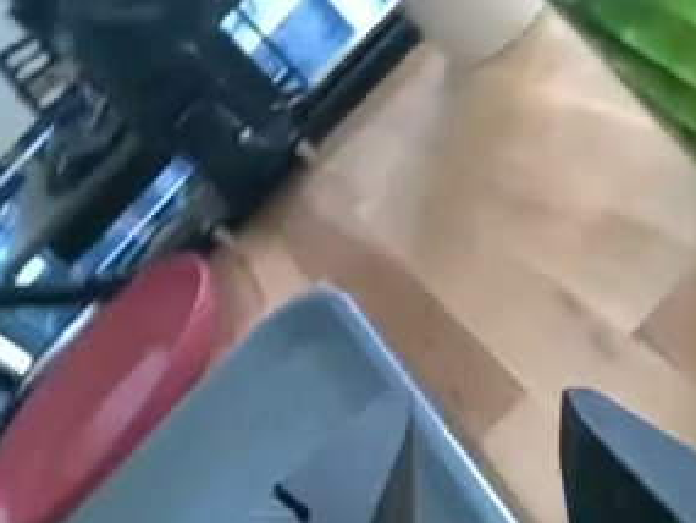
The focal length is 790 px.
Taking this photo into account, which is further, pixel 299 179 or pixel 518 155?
pixel 299 179

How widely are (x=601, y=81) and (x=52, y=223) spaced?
0.832m

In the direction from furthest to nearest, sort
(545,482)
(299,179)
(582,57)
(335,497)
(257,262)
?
1. (299,179)
2. (257,262)
3. (582,57)
4. (545,482)
5. (335,497)

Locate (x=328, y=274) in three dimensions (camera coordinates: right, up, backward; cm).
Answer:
(-1.2, -0.9, -53.5)

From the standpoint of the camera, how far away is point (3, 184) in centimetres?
322.5

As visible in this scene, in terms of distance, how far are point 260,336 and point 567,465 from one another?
408 mm

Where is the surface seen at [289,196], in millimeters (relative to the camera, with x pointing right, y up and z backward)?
(-49, 56, -697)

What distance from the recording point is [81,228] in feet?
3.596

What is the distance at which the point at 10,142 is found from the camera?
3.168 metres

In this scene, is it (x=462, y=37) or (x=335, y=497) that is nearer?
(x=335, y=497)

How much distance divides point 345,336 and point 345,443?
353 millimetres

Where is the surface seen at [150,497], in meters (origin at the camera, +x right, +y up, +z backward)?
(-0.120, -0.144, -0.493)

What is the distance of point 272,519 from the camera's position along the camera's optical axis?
6.8 cm

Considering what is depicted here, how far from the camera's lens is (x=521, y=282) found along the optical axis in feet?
1.236

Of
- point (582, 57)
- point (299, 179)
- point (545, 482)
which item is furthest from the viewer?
point (299, 179)

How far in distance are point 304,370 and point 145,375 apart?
226 millimetres

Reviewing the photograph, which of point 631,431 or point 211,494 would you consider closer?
point 631,431

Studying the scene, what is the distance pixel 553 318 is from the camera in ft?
1.125

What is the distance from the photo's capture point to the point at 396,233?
50.6cm

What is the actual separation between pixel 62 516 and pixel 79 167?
672 millimetres

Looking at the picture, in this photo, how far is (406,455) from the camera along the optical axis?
88mm

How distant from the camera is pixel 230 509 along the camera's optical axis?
1.391 ft

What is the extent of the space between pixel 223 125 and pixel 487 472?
474mm
